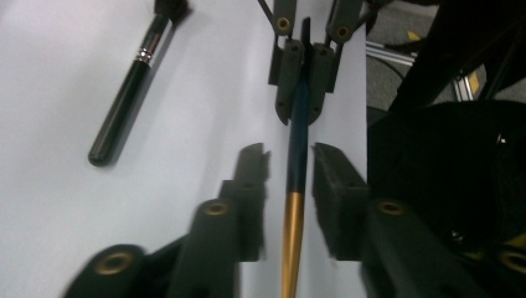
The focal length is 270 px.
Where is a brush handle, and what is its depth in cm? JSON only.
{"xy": [107, 142], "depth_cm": 15.6}
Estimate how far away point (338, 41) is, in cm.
12.6
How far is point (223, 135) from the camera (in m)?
0.18
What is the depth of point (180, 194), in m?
0.16
